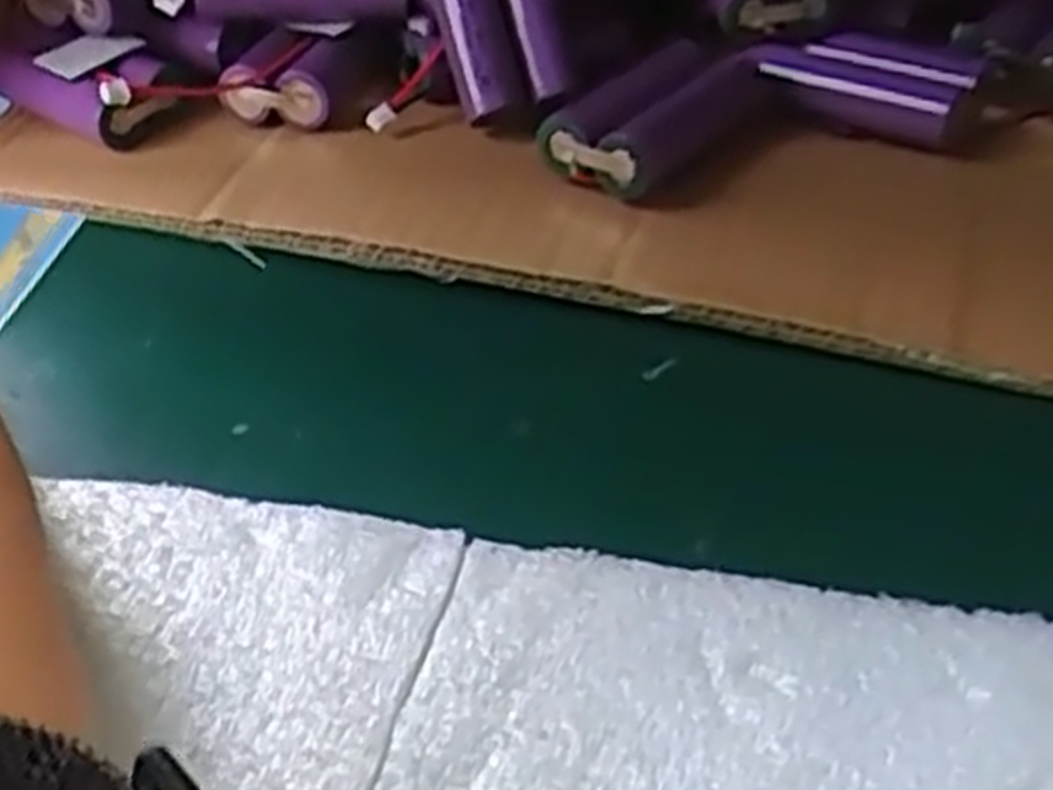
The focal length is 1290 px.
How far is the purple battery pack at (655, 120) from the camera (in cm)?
37.1
